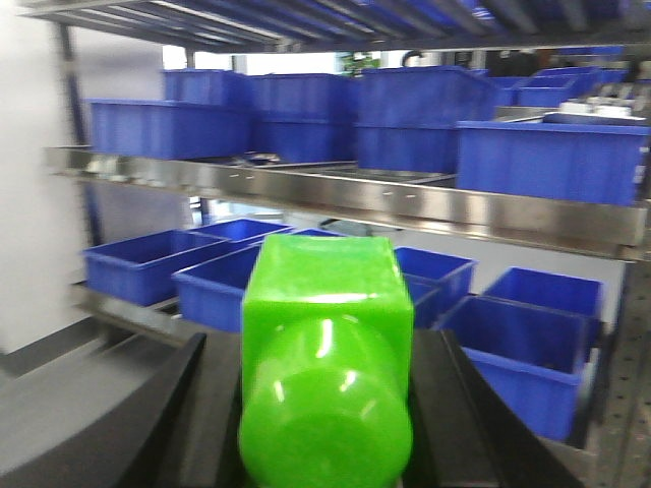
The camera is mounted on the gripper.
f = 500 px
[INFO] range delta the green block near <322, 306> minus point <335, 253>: -2.1 centimeters.
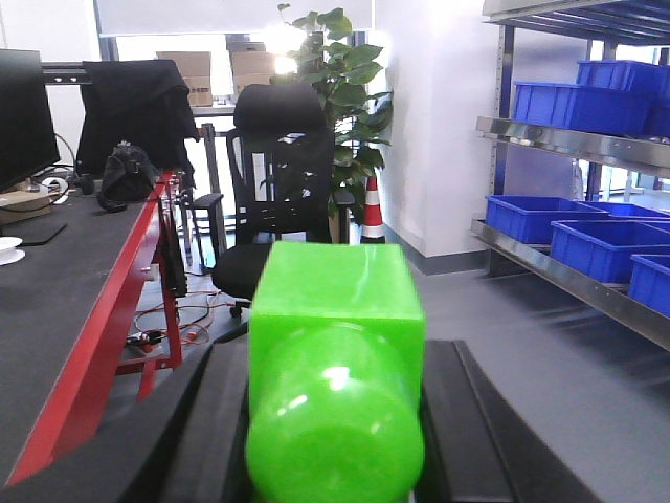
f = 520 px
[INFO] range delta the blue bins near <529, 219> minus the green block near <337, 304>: 217.3 centimeters.
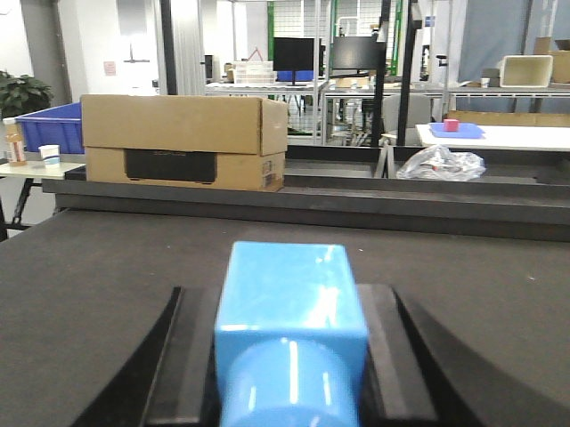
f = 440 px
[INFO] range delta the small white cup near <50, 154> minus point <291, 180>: 40.7 centimeters.
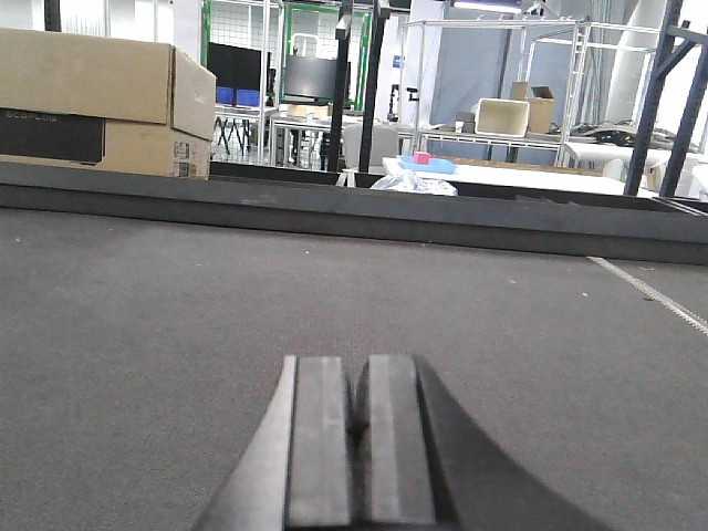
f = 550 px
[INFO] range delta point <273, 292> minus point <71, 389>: 23.4 centimeters.
